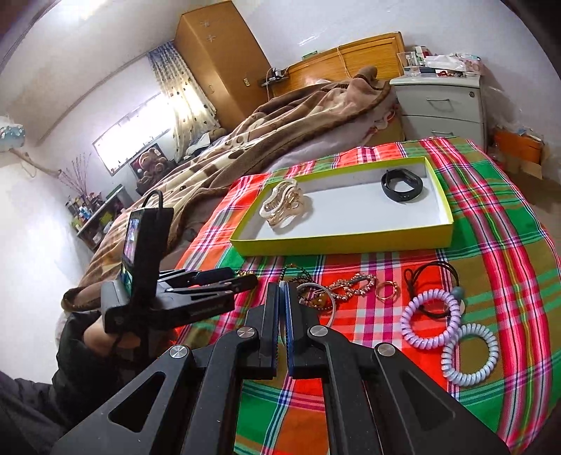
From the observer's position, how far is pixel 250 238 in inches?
13.00

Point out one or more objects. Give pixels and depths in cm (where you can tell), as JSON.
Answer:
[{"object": "rhinestone clip", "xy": [350, 285], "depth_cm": 20.1}, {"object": "ring", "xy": [385, 290]}, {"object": "black band", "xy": [401, 184]}, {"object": "yellow-green tray", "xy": [344, 241], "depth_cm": 21.7}]

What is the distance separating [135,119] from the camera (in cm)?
192.1

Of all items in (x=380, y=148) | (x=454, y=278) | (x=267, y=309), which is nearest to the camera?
(x=267, y=309)

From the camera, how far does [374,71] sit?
2.520 ft

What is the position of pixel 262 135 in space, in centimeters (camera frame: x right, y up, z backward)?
(-8.4, 51.9, -104.5)

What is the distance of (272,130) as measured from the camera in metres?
1.064

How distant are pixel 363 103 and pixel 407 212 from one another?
706 mm

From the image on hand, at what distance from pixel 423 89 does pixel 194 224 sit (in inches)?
38.43

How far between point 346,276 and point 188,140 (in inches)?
104.83

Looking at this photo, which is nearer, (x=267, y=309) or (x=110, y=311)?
(x=267, y=309)

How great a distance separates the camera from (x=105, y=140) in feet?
5.887

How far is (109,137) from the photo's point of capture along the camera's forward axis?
181.6cm

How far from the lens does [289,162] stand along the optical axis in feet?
2.091

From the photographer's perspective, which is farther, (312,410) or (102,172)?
(102,172)

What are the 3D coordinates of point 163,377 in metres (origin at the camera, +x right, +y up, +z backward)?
(-0.039, -0.048, -0.053)

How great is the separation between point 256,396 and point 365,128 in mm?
845

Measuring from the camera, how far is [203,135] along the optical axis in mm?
2261
